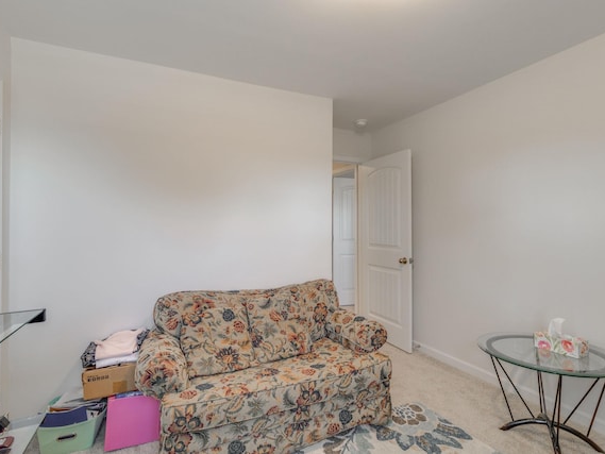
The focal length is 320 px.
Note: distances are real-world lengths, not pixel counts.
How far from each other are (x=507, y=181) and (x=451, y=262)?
87cm

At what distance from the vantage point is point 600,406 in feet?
6.40

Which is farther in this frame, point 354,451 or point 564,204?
point 564,204

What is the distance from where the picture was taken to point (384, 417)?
2.03 metres

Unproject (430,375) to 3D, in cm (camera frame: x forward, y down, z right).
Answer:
(276, 128, 110)

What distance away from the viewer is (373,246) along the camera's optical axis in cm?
375

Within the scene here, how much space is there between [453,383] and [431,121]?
240 cm

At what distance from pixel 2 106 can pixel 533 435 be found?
12.3 ft

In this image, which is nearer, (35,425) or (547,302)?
(35,425)

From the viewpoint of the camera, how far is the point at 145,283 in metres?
2.35

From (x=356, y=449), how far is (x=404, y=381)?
3.22 ft

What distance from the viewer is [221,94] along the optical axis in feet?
8.53

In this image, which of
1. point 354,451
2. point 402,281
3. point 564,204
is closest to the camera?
point 354,451

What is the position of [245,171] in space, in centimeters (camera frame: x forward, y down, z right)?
(266, -45, -47)

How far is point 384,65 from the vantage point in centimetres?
235

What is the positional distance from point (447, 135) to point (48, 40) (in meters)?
3.16

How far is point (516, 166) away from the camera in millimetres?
2443

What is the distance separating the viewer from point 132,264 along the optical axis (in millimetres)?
2316

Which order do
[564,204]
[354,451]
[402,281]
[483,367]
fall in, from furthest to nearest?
[402,281] > [483,367] > [564,204] > [354,451]

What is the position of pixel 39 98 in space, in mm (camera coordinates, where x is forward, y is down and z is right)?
(2127, -836, -1706)

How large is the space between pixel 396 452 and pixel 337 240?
3572mm

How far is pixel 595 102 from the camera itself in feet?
6.54
